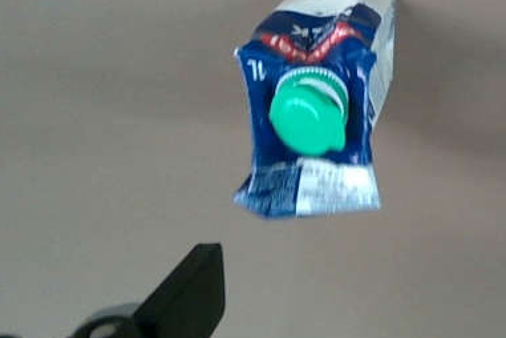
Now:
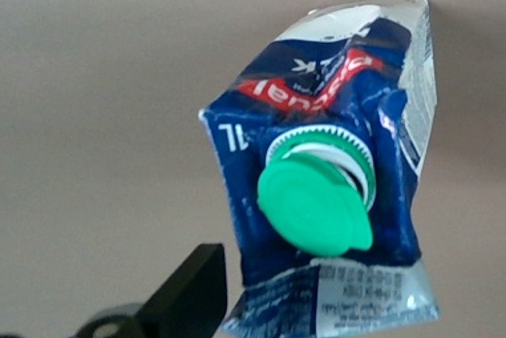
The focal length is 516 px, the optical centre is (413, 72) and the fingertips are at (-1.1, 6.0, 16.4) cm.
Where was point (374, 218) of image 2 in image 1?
[346, 131]
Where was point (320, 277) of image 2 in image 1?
[302, 174]
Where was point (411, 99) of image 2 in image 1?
[376, 64]
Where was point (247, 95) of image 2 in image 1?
[266, 44]
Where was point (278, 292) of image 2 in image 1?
[272, 180]
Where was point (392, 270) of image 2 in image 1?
[353, 171]
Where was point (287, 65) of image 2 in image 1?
[288, 29]
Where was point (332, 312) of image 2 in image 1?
[308, 196]
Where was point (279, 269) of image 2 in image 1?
[277, 162]
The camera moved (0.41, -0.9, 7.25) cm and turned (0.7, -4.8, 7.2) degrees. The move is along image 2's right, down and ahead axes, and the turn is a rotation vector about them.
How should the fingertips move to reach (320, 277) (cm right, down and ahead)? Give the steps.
In image 1: (302, 174)
Lens distortion: small
With the camera's turn undone = (302, 174) rotated by (-0.7, 4.8, -7.2) degrees = (360, 189)
Parallax in y = 189 - 277 = -88 px
Pixels from centre = 189 - 72 = 117 px
Depth = (focal length · move down - pixels from centre · move ahead) / parallax = (516 · (-0.9) - 117 · 7.25) / (-88) = (-464.4 - 848.25) / (-88) = -1312.65 / (-88) = 14.9 cm
Right of the camera = (x - centre x) · depth / focal length = (320 - 413) · 14.9 / 516 = -2.7 cm
Down from the camera = (y - centre y) · depth / focal length = (277 - 72) · 14.9 / 516 = 5.9 cm
Offset = (right, down, depth) - fingertips = (-2.7, 5.9, 14.9) - (-1.1, 6.0, 16.4) = (-1.6, -0.1, -1.5) cm
Between the fingers? yes
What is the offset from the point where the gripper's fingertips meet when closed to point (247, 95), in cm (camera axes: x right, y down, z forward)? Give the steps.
In image 1: (266, 44)
Lens distortion: small
With the camera's turn undone = (266, 44) rotated by (-0.7, 4.8, -7.2) degrees = (310, 66)
Parallax in x = 310 - 247 = 63 px
Pixels from centre = 310 - 413 = -103 px
Depth = (focal length · move right - pixels from centre · move ahead) / parallax = (516 · 0.41 - (-103) · 7.25) / 63 = (211.56 - (-746.75)) / 63 = 958.31 / 63 = 15.2 cm
Right of the camera = (x - centre x) · depth / focal length = (247 - 413) · 15.2 / 516 = -4.9 cm
Down from the camera = (y - centre y) · depth / focal length = (95 - 72) · 15.2 / 516 = 0.7 cm
Offset = (right, down, depth) - fingertips = (-4.9, 0.7, 15.2) - (-1.1, 6.0, 16.4) = (-3.8, -5.3, -1.2) cm
Between the fingers? no
